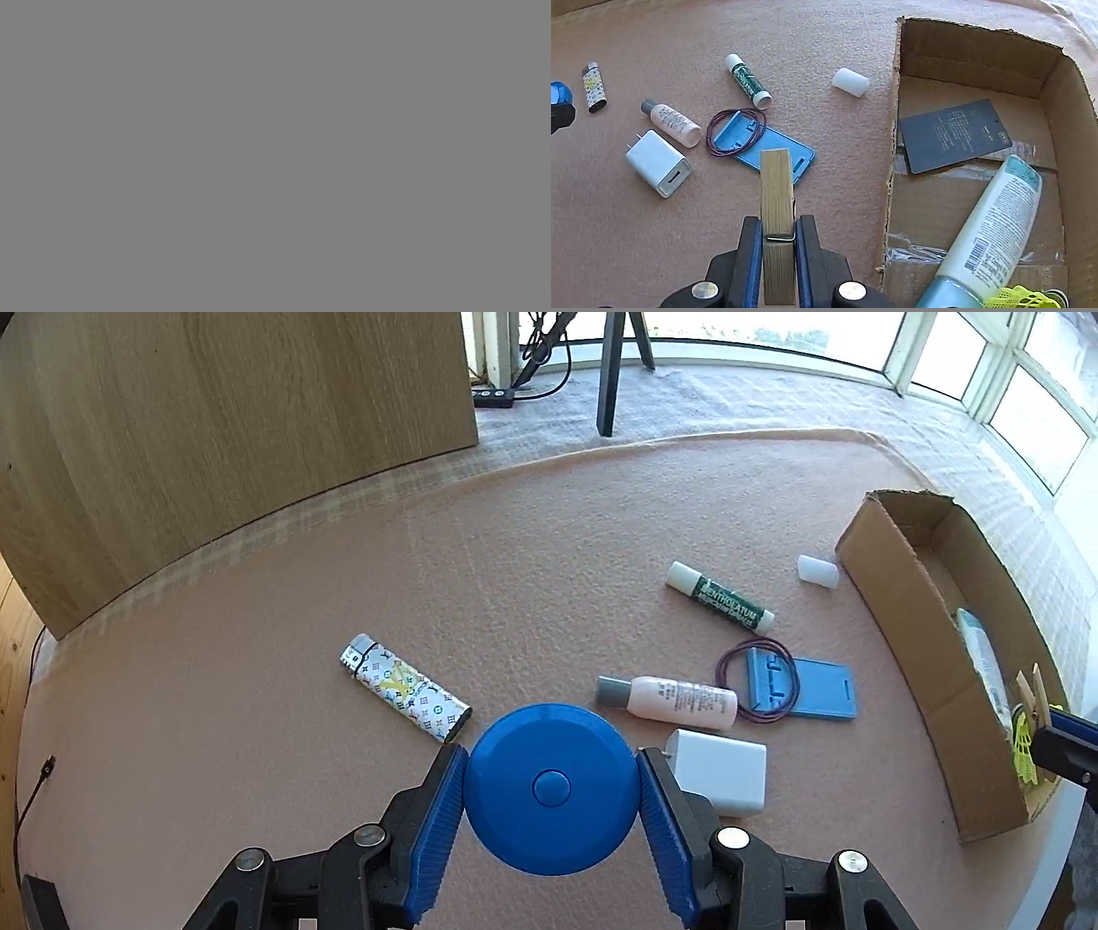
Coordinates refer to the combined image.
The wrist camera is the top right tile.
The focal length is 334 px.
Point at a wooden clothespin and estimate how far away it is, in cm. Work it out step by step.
Location: (777, 222)
Endpoints: (774, 149), (781, 306)
Apparent size = √((781 − 774)² + (306 − 149)²) = 157 px
Physical size ≈ 5.8 cm
Depth = focal length × physical size / apparent size = 334 × 5.8 / 157 = 12.3 cm
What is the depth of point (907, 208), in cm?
21.8
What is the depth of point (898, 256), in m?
0.201
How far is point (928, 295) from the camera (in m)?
0.160
